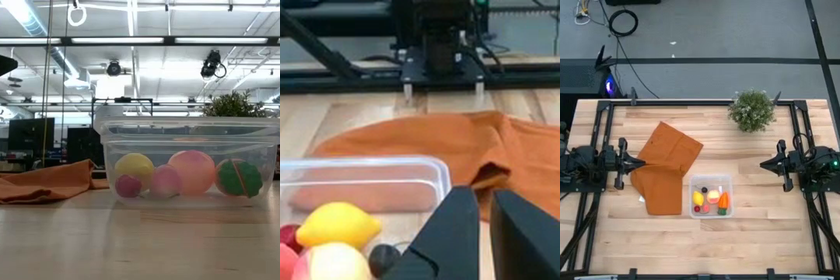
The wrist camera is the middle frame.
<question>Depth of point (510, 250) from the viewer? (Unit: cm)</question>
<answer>8.6 centimeters</answer>
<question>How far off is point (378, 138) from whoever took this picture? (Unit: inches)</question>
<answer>21.7 inches</answer>
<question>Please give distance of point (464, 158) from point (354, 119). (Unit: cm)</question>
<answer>18.7 centimeters</answer>
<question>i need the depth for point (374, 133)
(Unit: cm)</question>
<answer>55.6 centimeters</answer>
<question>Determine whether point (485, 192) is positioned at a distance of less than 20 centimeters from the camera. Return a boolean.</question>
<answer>false</answer>
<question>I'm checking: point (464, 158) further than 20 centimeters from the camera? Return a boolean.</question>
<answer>true</answer>
